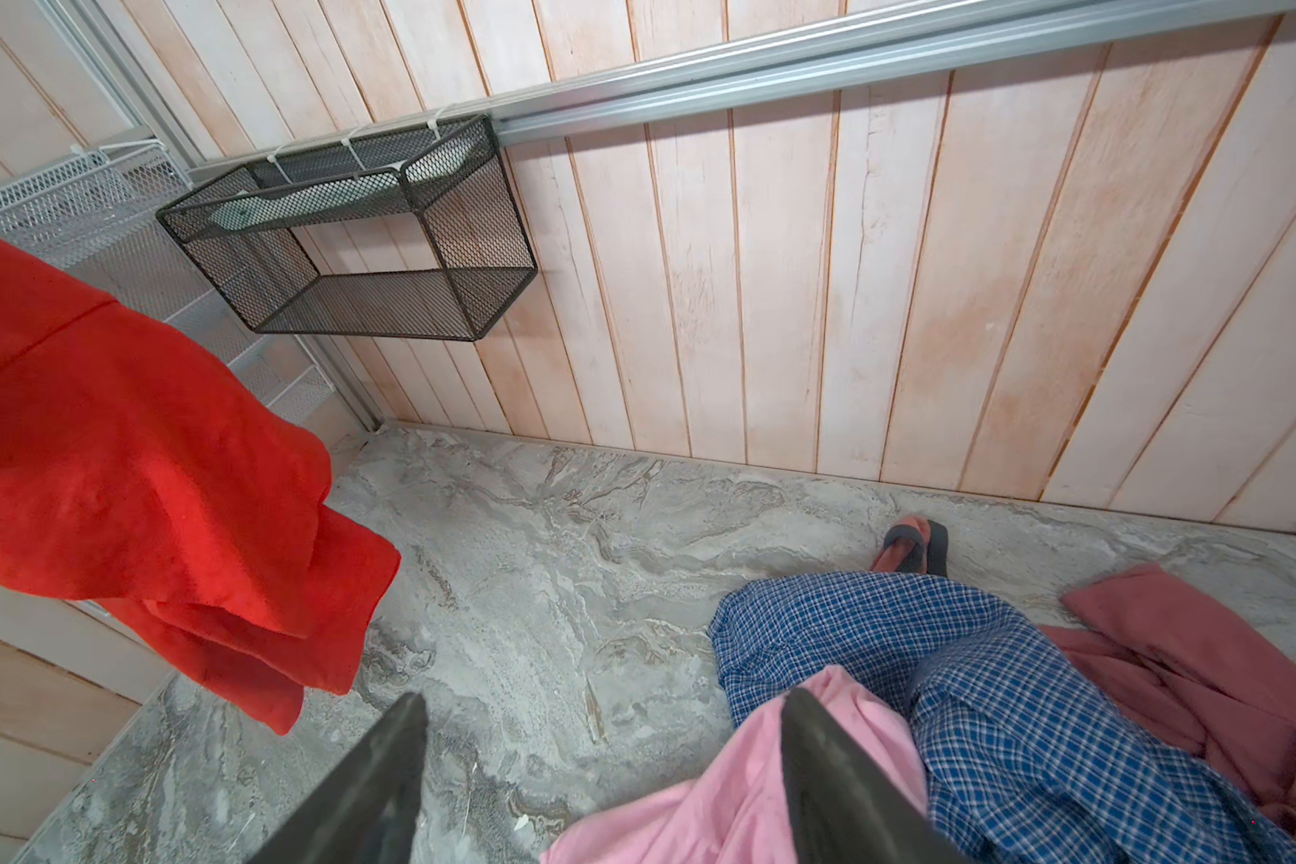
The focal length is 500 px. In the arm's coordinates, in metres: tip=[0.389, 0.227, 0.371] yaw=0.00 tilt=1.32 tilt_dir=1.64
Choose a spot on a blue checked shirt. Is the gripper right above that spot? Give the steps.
Blue checked shirt: at (1000, 690)
Where the gripper would land: below the picture
Error right in the picture ≈ 0.161 m
Error up in the picture ≈ 0.071 m
Picture right, in the arm's axes = (cos(yaw), sin(yaw)) = (cos(0.00), sin(0.00)) = (1.000, 0.000)
Picture up, in the arm's axes = (-sin(yaw), cos(yaw)) = (0.000, 1.000)
Move = error right × picture right + error up × picture up = 0.161 × (1.000, 0.000) + 0.071 × (0.000, 1.000) = (0.161, 0.071) m
Target = tip + move = (0.389, 0.227) + (0.161, 0.071) = (0.550, 0.298) m
Distance to move = √(0.161² + 0.071²) = 0.176 m
Lined up (within 0.02 m)? 0.176 ≥ 0.02, so no
